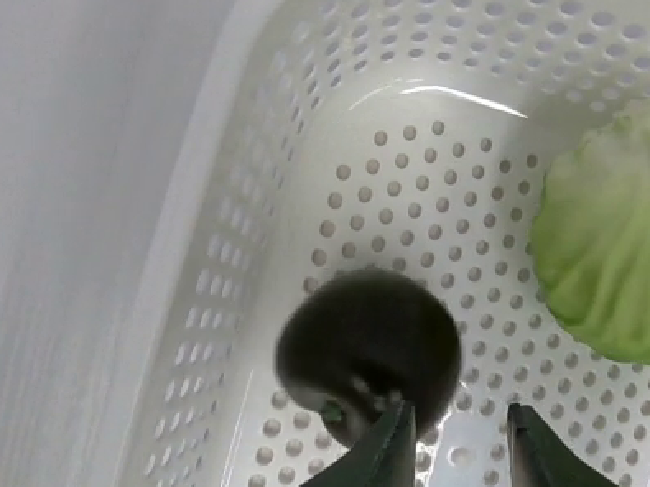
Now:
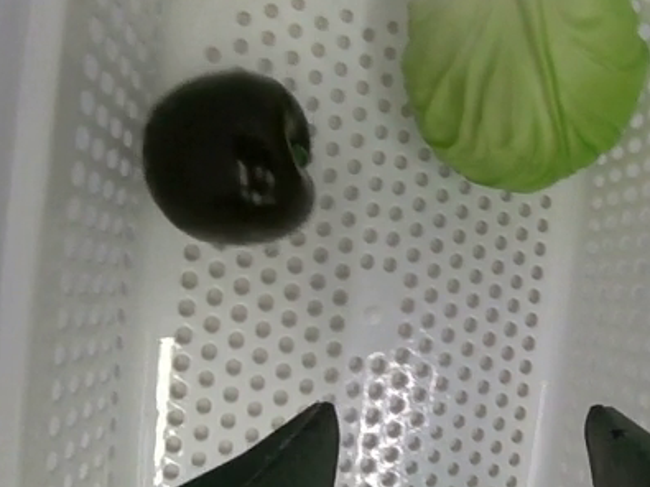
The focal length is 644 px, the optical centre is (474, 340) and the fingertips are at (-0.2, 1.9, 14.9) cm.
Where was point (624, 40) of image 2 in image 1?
out of view
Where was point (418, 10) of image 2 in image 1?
[556, 187]
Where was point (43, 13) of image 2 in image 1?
[190, 168]
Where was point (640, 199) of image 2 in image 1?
out of view
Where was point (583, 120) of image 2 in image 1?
out of view
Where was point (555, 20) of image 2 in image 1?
out of view
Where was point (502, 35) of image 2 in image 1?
[646, 234]
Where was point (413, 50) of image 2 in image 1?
[545, 228]
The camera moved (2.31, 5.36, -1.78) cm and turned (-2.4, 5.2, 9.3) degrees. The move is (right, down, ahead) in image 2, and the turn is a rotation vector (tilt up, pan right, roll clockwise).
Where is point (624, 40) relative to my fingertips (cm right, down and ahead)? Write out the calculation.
Same point in image 1: out of view, so can't triangulate
Depth ≈ 24.1 cm
Right of the camera = (x − centre x) × depth / focal length = (624 − 474) × 24.1 / 644 = 5.6 cm
Down from the camera = (y − centre y) × depth / focal length = (40 − 340) × 24.1 / 644 = -11.2 cm
From the fingertips = (right, down, depth) − fingertips = (5.6, -11.2, 24.1) − (-0.2, 1.9, 14.9) = (5.8, -13.1, 9.2) cm
Would closing now pinch that exact spot? no
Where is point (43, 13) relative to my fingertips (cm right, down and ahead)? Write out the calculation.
Same point in image 1: (190, 168)
Lens distortion: small
Corrected for the turn = (190, 168) rotated by (2.4, -5.2, -9.3) degrees = (85, 186)
Shift in y = 186 − 13 = 173 px
Pixels from centre = 186 − 340 = -154 px
Depth = (focal length × move down − pixels from centre × move ahead) / shift = (644 × 5.36 − (-154) × (-1.78)) / 173 = (3451.84 − 274.12) / 173 = 3177.72 / 173 = 18.4 cm
Right of the camera ≈ -12.5 cm
Down from the camera ≈ -9.5 cm
From the fingertips = (right, down, depth) − fingertips = (-12.5, -9.5, 18.4) − (-0.2, 1.9, 14.9) = (-12.3, -11.4, 3.5) cm
Would closing now pinch that exact spot? no
